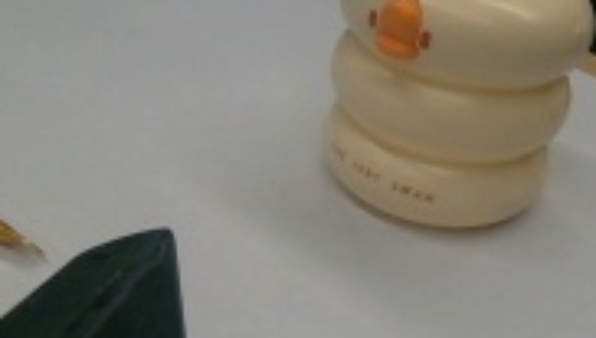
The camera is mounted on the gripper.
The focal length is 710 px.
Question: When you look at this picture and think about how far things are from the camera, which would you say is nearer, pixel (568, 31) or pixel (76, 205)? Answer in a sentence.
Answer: It looks like pixel (568, 31) is nearer.

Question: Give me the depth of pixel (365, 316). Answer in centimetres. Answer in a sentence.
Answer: I'd say 24.8 cm.

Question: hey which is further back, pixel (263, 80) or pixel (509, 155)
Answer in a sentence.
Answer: Pixel (263, 80), it's more distant.

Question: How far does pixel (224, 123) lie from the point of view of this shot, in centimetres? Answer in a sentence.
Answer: Pixel (224, 123) sits about 35.9 cm away.

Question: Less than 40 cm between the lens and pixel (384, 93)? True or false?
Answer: True

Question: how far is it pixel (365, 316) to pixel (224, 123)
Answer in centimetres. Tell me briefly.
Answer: Around 14.5 cm, point to point.

